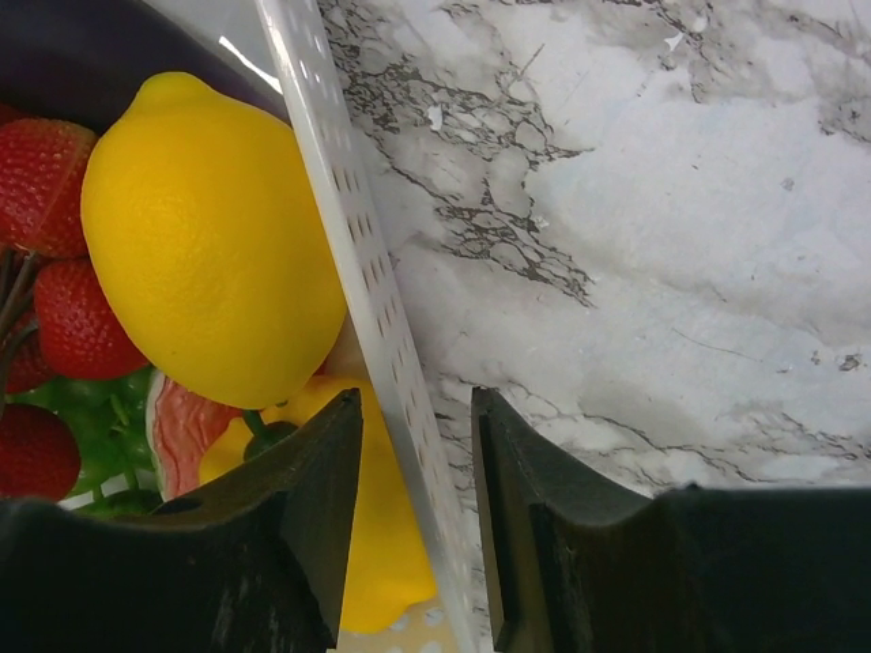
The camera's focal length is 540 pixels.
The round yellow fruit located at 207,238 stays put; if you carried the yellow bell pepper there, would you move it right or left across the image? Left
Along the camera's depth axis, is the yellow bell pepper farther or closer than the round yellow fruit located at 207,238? Farther
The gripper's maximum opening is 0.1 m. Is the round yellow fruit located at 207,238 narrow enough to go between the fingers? Yes
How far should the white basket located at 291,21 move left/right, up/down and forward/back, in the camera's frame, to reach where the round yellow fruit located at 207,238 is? Left 0.017 m; down 0.052 m; back 0.006 m
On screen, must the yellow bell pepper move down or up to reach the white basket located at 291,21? Up
